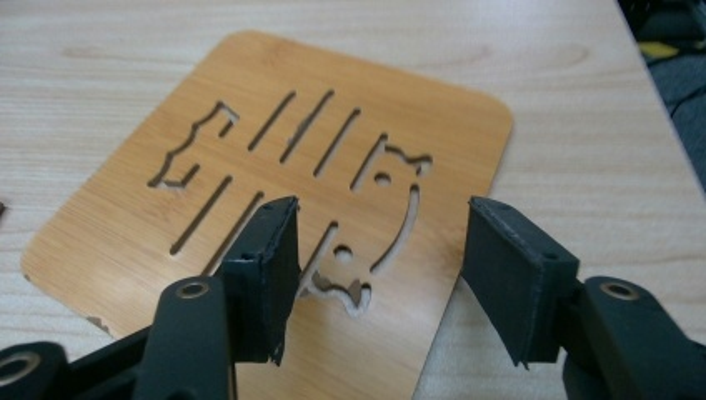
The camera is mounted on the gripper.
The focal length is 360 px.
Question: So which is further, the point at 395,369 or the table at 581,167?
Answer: the table at 581,167

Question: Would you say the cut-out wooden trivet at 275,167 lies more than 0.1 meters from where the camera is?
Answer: yes

